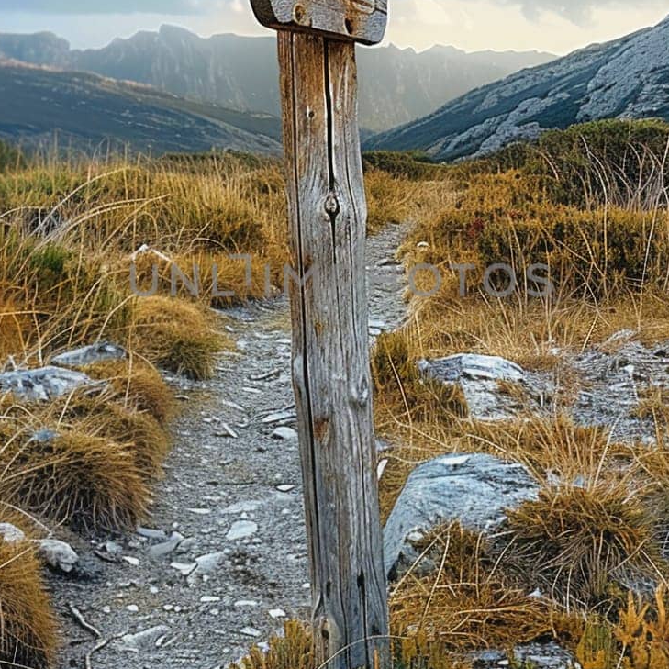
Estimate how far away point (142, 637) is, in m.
4.207
